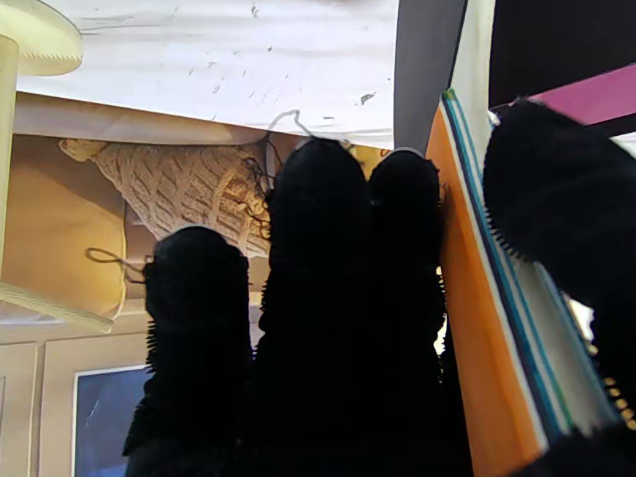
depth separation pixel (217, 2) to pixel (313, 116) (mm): 169
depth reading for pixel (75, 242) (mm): 475
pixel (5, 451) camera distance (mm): 424
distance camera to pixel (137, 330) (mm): 480
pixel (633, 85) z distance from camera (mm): 272
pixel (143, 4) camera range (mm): 261
